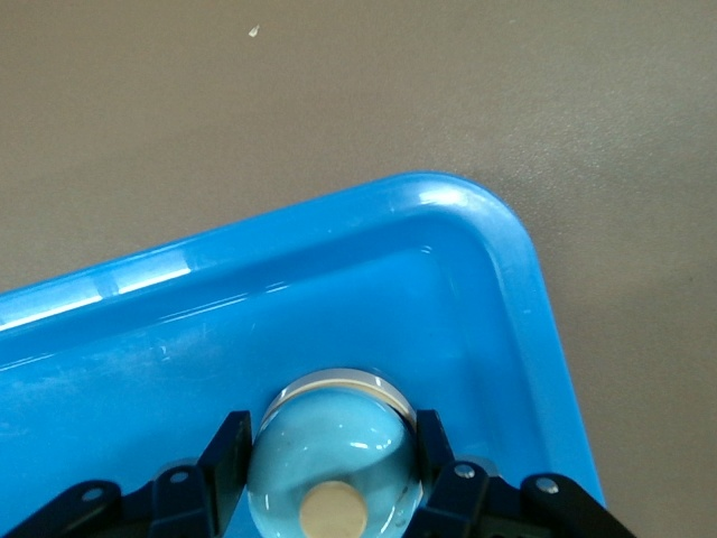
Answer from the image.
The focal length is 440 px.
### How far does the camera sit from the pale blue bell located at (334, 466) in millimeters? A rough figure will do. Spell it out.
one hundred twenty-eight millimetres

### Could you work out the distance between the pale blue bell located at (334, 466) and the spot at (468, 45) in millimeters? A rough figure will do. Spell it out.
one hundred fifty-seven millimetres

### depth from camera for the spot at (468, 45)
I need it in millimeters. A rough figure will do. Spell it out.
one hundred sixty-five millimetres

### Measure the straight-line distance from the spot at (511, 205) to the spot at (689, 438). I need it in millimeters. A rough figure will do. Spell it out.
one hundred fifteen millimetres

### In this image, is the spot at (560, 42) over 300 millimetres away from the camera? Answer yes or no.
no

